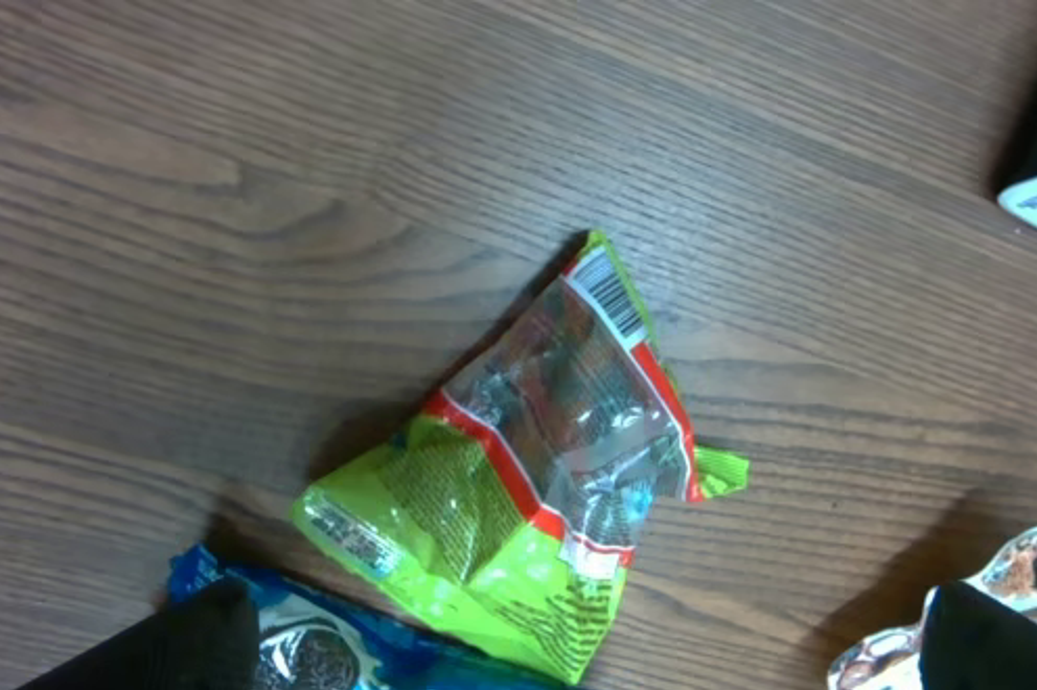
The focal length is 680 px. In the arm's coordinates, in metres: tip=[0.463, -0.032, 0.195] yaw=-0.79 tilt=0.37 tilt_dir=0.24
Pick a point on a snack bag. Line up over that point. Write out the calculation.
Snack bag: pixel (481, 515)
Going straight down, the gripper lands at: (491, 401)
Offset right in the image ~ -0.004 m
Offset up in the image ~ -0.042 m
Image right, in the arm's axes = (cos(yaw), sin(yaw)) = (cos(-0.79), sin(-0.79)) = (0.704, -0.710)
Image up, in the arm's axes = (-sin(yaw), cos(yaw)) = (0.710, 0.704)
Move = offset right * image right + offset up * image up = -0.004 * (0.704, -0.710) + (-0.042) * (0.710, 0.704) = (-0.033, -0.027) m
New position = tip + move = (0.463, -0.032) + (-0.033, -0.027) = (0.430, -0.059) m
Length of the move = sqrt((-0.033)**2 + (-0.027)**2) = 0.043 m
Lined up already (within 0.02 m)? 0.043 >= 0.02, so no
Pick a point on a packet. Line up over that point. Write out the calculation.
Packet: pixel (352, 661)
Going straight down, the gripper lands at: (491, 401)
Offset right in the image ~ -0.054 m
Offset up in the image ~ -0.099 m
Image right, in the arm's axes = (cos(yaw), sin(yaw)) = (cos(-0.79), sin(-0.79)) = (0.704, -0.710)
Image up, in the arm's axes = (-sin(yaw), cos(yaw)) = (0.710, 0.704)
Move = offset right * image right + offset up * image up = -0.054 * (0.704, -0.710) + (-0.099) * (0.710, 0.704) = (-0.108, -0.031) m
New position = tip + move = (0.463, -0.032) + (-0.108, -0.031) = (0.355, -0.063) m
Length of the move = sqrt((-0.108)**2 + (-0.031)**2) = 0.112 m
Lined up already (within 0.02 m)? 0.112 >= 0.02, so no
